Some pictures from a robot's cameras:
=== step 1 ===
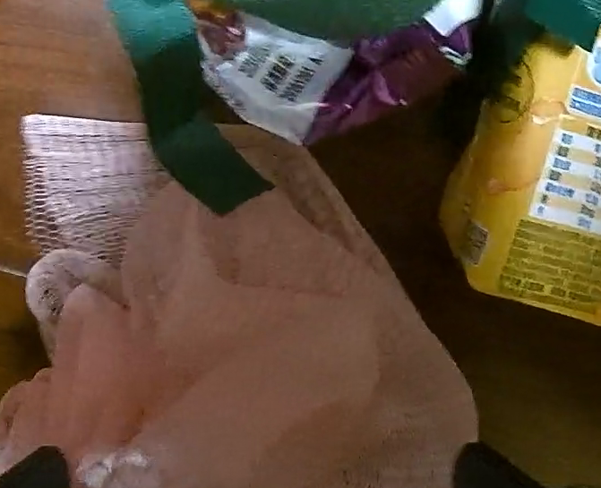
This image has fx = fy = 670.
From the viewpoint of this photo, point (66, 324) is 7.1 inches away.
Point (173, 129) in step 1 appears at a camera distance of 6.1 inches.
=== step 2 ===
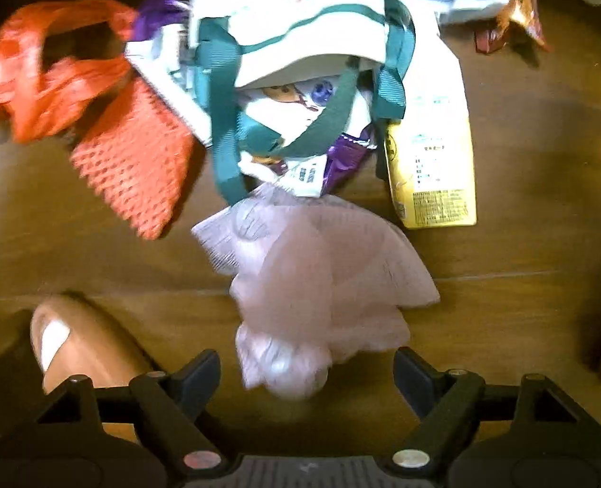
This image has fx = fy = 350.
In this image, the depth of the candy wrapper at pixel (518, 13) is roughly 6.2 inches.
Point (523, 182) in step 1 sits 5.6 inches from the camera.
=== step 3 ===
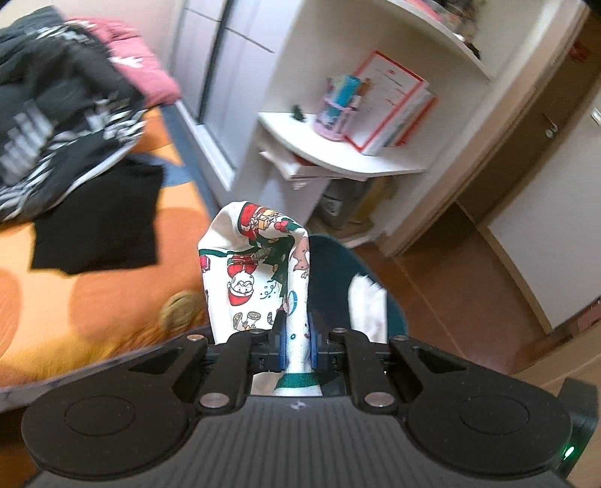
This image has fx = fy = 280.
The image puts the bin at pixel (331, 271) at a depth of 18.2 inches.
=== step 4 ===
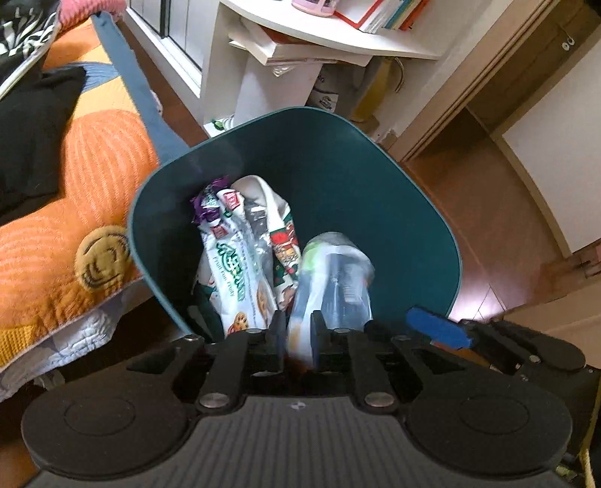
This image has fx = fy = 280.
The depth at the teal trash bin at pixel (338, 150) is 10.6 inches.
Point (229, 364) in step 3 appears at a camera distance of 2.9 inches.
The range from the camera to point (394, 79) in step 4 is 27.1 inches.
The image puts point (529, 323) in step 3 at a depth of 52.7 inches.
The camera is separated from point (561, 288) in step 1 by 6.0 inches.
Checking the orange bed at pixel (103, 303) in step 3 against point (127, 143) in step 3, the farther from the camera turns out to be point (127, 143) in step 3.
